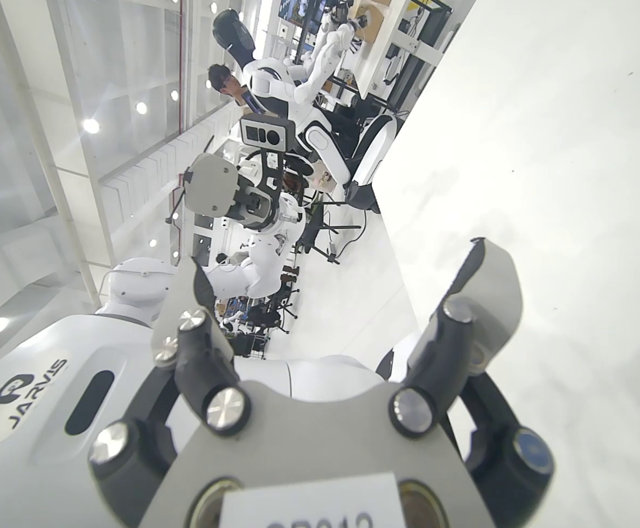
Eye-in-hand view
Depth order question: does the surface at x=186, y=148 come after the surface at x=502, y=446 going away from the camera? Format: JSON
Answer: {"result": true}
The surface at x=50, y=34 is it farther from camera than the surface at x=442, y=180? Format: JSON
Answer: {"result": true}
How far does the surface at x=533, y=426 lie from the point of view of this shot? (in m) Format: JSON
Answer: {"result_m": 0.18}
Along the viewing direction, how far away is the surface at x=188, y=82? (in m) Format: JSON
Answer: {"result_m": 4.42}
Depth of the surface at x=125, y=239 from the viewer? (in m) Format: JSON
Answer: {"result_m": 4.58}
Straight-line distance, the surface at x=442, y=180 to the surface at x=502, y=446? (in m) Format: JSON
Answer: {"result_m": 0.35}
